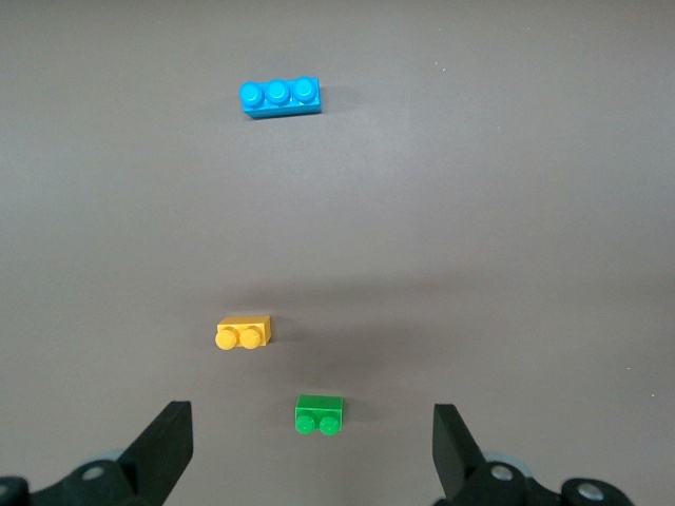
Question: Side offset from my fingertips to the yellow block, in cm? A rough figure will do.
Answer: left: 11 centimetres

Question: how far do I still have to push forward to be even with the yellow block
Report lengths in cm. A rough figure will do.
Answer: 35 centimetres

